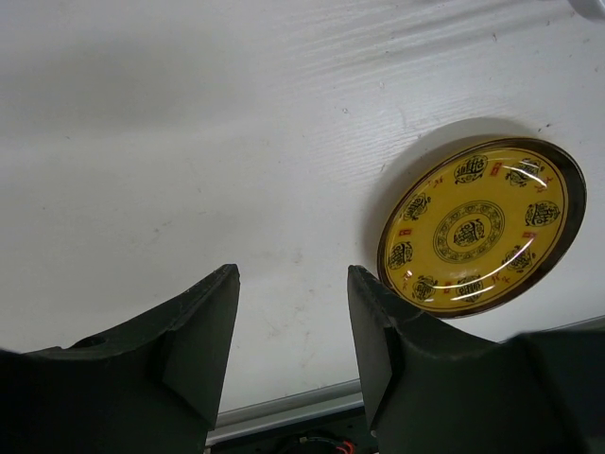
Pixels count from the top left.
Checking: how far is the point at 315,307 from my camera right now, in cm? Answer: 29.6 cm.
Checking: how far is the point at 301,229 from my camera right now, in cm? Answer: 25.3 cm.
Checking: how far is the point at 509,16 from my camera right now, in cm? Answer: 19.7 cm.
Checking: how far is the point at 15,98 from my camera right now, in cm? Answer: 18.5 cm.
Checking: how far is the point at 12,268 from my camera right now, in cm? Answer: 23.7 cm.
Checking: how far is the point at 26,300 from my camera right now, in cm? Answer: 25.2 cm.
